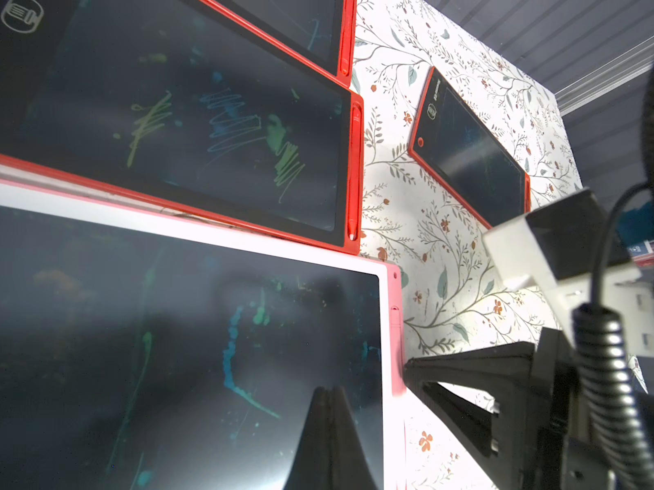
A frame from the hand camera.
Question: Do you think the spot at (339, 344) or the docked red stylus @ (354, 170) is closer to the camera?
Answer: the spot at (339, 344)

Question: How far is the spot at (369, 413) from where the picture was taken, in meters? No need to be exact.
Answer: approximately 0.19 m

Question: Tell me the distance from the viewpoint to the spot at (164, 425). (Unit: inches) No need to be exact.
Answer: approximately 5 in

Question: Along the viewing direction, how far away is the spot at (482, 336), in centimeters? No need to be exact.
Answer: approximately 27 cm

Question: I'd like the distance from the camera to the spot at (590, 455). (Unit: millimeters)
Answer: approximately 95 mm

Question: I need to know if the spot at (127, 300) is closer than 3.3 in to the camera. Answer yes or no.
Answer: no

